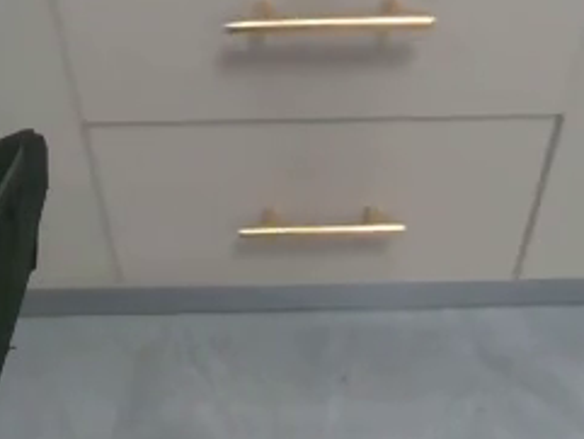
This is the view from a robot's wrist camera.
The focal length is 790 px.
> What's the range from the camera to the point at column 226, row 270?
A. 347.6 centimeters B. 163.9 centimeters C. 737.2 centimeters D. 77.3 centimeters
D
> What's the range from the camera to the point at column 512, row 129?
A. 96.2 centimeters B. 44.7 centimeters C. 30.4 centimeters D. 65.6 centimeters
D
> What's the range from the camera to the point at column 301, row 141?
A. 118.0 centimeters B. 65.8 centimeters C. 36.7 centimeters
B
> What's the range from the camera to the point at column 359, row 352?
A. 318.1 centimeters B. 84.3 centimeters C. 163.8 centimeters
B
